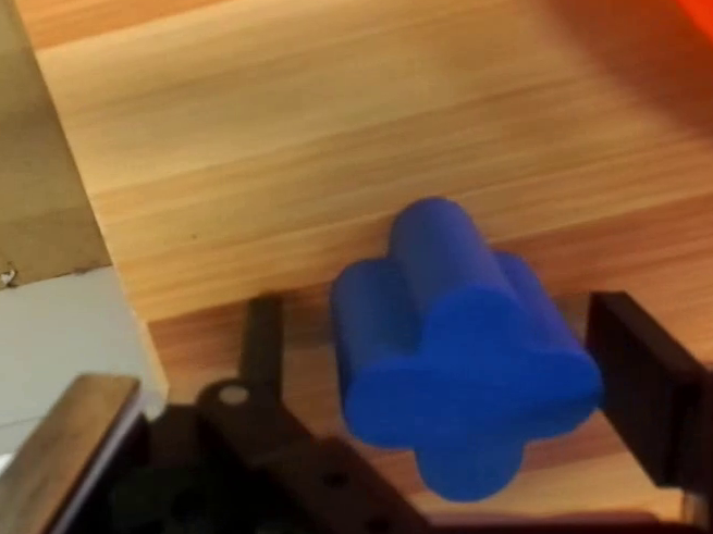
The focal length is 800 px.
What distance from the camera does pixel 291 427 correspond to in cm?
10.8

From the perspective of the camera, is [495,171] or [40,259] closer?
[495,171]

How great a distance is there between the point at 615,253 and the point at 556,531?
0.082 m

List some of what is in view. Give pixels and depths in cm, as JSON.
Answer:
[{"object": "blue block", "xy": [463, 371], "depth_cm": 13.1}, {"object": "wooden table", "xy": [311, 122], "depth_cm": 14.9}]

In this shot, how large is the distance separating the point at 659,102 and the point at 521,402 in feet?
0.206

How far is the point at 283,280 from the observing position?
16.3 centimetres

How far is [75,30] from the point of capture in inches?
5.52

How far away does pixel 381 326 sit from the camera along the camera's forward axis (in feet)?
0.456

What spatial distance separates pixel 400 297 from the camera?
0.145 m

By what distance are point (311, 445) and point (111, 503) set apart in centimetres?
3.1

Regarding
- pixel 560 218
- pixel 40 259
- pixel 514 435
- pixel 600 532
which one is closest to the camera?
pixel 600 532

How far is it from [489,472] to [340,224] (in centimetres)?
5.4

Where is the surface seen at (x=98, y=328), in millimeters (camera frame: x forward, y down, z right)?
(227, 18, -74)

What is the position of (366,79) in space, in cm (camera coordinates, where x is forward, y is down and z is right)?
(14.6, -3.4, 0.2)

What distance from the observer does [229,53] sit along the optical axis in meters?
0.143

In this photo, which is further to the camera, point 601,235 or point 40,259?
point 40,259

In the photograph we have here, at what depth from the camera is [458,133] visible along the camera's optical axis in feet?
0.498

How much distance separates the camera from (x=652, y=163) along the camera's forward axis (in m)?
0.157
